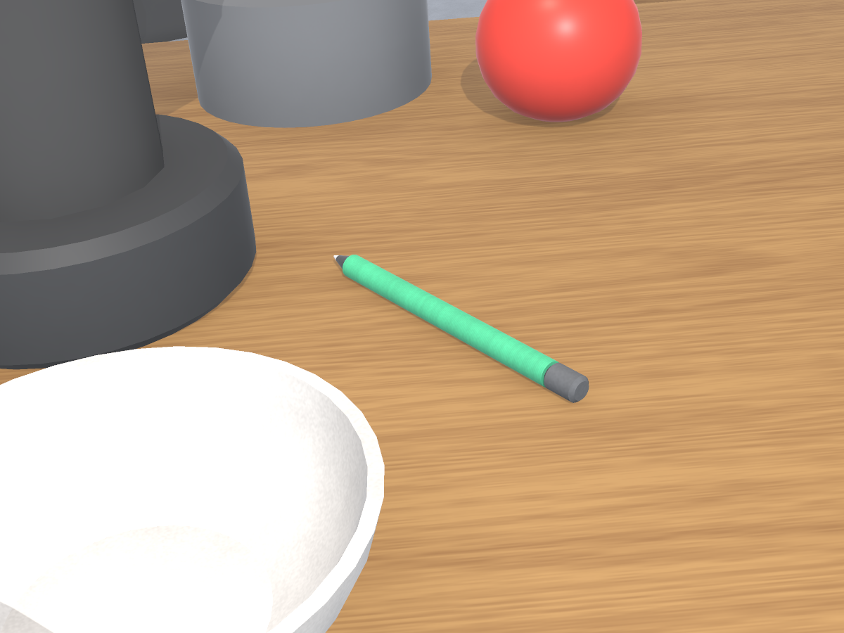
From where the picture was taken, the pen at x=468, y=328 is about twenty-eight centimetres away.
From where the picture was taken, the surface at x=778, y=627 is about twenty centimetres away.
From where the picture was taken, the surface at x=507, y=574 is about twenty-two centimetres away.
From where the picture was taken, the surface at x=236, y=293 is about thirty-two centimetres away.
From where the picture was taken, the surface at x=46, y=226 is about twenty-nine centimetres away.
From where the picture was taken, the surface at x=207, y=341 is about thirty centimetres away.
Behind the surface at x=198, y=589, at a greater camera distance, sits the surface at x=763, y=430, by four centimetres.
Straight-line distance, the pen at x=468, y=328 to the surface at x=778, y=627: eleven centimetres.
